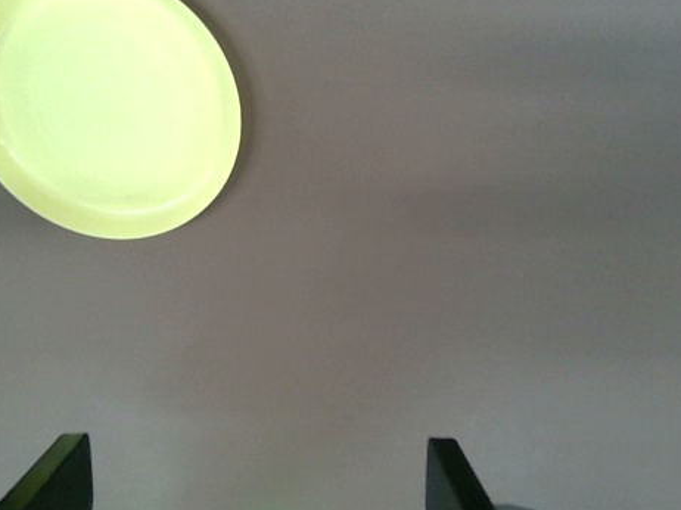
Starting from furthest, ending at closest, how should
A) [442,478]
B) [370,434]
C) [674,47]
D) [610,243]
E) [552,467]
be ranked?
[552,467], [370,434], [610,243], [674,47], [442,478]

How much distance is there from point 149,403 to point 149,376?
0.03 m

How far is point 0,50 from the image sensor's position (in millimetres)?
353

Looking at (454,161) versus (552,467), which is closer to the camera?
(454,161)

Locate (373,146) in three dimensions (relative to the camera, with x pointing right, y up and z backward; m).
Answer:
(0.023, 0.077, -0.406)

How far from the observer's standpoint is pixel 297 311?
1.551 ft

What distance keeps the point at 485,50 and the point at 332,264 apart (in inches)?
7.46

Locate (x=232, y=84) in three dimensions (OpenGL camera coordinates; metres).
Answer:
(-0.071, 0.111, -0.365)

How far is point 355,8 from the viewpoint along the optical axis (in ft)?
1.18

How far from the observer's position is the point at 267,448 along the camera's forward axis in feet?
1.81

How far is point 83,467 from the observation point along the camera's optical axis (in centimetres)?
14.3

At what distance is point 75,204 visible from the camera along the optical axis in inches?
16.03

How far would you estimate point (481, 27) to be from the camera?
1.214 ft

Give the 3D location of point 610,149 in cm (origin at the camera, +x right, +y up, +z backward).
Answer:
(19.3, 7.6, -41.7)

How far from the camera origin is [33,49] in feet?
1.17

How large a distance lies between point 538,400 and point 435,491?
1.411 ft

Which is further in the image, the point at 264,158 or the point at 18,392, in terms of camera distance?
the point at 18,392

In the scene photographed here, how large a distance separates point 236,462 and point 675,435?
16.73 inches

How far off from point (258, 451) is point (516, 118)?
1.250 feet

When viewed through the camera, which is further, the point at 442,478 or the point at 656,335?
the point at 656,335

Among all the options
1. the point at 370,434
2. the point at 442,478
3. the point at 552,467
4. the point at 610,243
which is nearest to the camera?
the point at 442,478

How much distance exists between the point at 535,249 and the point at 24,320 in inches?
16.62

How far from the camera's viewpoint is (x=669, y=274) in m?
0.47
